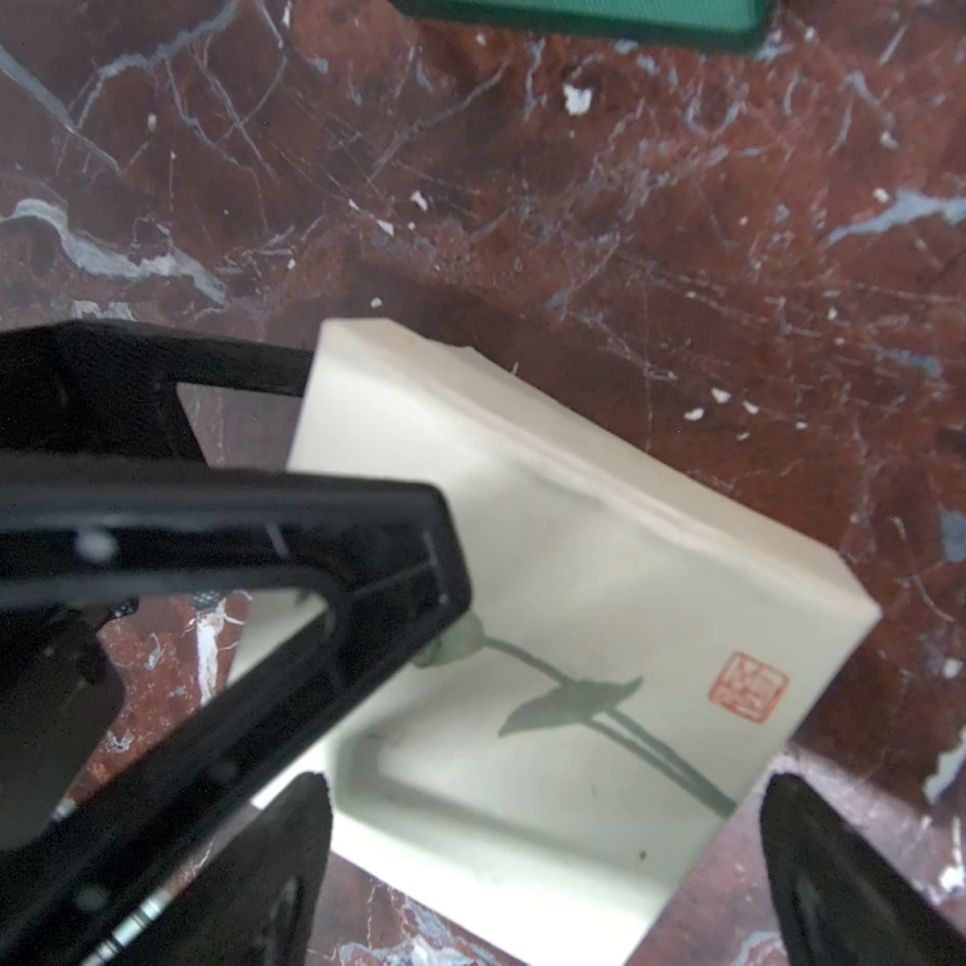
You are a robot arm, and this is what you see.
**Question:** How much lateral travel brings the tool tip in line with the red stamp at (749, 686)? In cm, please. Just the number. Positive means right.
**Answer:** 2.9

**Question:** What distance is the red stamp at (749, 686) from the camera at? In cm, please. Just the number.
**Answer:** 7.7

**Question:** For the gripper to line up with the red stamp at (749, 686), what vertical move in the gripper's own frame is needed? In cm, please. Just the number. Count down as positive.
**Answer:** -2.9

